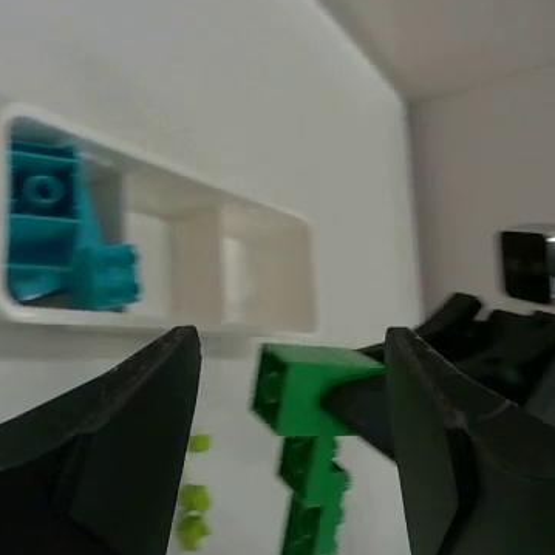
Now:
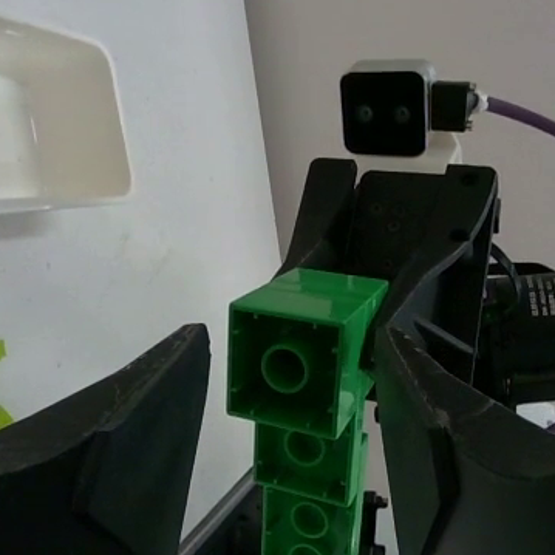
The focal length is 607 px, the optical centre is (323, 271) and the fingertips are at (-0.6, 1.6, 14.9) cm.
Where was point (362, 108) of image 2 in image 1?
[513, 261]
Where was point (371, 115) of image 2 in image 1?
[518, 266]
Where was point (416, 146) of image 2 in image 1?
[546, 295]
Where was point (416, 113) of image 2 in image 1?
[545, 268]
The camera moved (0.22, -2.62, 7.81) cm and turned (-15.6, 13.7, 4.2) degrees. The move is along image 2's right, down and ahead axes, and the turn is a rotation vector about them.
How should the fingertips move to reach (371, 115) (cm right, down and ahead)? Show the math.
In image 1: (518, 266)
Lens distortion: too large to triangulate
Estimated depth ≈ 28.8 cm
Right of the camera = (x - centre x) * depth / focal length = (371 - 323) * 28.8 / 607 = 2.3 cm
Down from the camera = (y - centre y) * depth / focal length = (115 - 271) * 28.8 / 607 = -7.4 cm
From the fingertips = (right, down, depth) - fingertips = (2.3, -7.4, 28.8) - (-0.6, 1.6, 14.9) = (2.9, -9.0, 13.9) cm
Between the fingers? no
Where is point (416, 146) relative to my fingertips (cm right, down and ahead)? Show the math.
In image 1: (546, 295)
Lens distortion: too large to triangulate
Estimated depth ≈ 28.9 cm
Right of the camera = (x - centre x) * depth / focal length = (416 - 323) * 28.9 / 607 = 4.4 cm
Down from the camera = (y - centre y) * depth / focal length = (146 - 271) * 28.9 / 607 = -6.0 cm
From the fingertips = (right, down, depth) - fingertips = (4.4, -6.0, 28.9) - (-0.6, 1.6, 14.9) = (5.0, -7.6, 14.0) cm
Between the fingers? no
